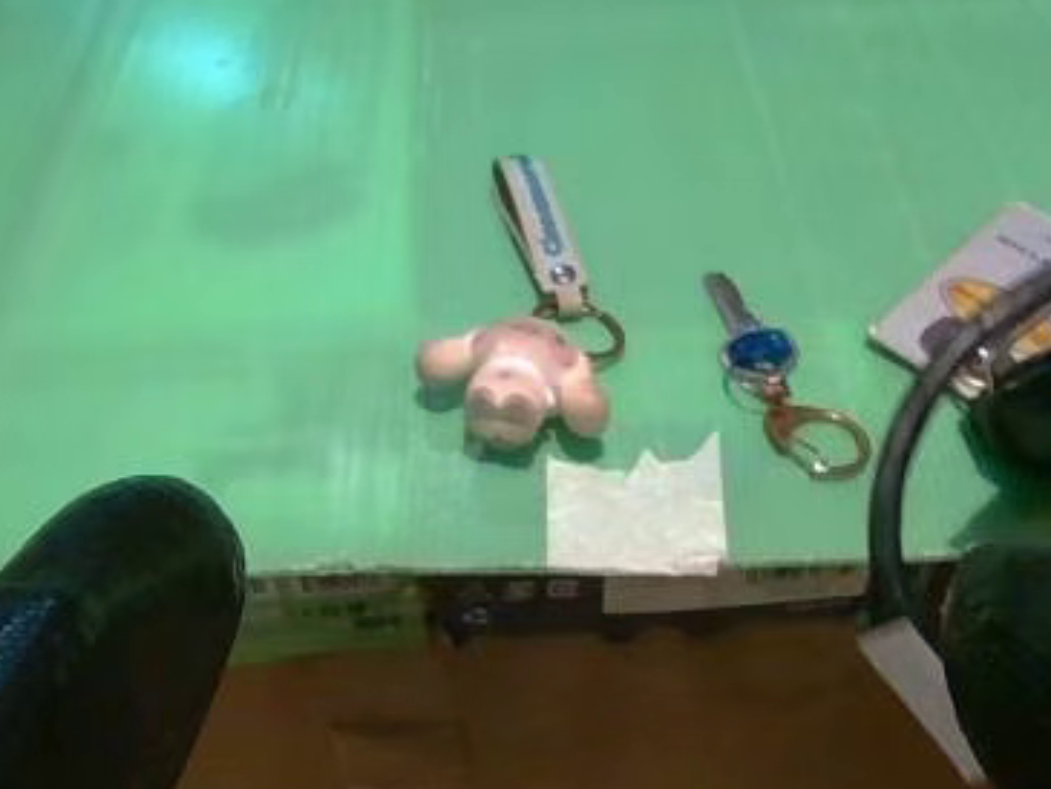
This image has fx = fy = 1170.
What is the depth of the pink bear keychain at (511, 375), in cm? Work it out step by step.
Actual size ≈ 3.3 cm
Endpoints: (503, 323), (522, 445)
Size in pixels = sqrt((522 - 503)^2 + (445 - 323)^2) = 123 px
Distance = focal length * actual size / size in pixels = 1170 * 3.3 / 123 = 31.4 cm
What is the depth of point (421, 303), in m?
0.355
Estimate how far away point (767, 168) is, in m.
0.392
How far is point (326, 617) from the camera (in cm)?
31.4
